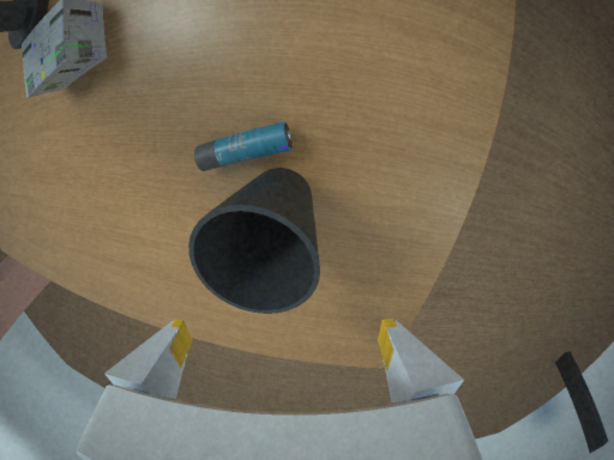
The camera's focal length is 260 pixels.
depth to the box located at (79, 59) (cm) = 11.4
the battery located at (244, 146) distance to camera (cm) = 16.3
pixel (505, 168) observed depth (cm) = 73.7
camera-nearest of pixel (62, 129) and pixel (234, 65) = pixel (234, 65)
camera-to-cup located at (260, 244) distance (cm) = 18.6
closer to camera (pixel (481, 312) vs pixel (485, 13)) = pixel (485, 13)
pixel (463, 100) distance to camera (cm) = 14.8
